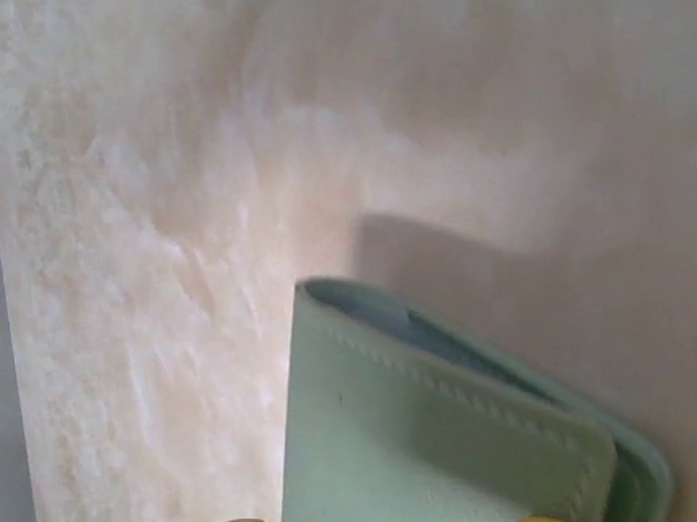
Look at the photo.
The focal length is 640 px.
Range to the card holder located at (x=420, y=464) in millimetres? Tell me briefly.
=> 100 millimeters, roughly.
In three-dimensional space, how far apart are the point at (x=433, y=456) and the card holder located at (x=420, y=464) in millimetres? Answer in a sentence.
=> They're about 3 millimeters apart.
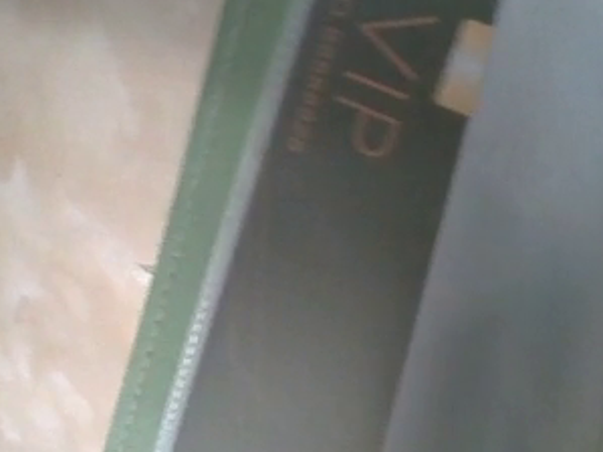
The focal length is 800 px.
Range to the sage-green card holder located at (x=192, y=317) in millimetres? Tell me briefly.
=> 139 millimeters, roughly.
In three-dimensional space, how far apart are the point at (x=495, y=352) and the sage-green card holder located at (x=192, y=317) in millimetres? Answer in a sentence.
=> They're about 62 millimeters apart.
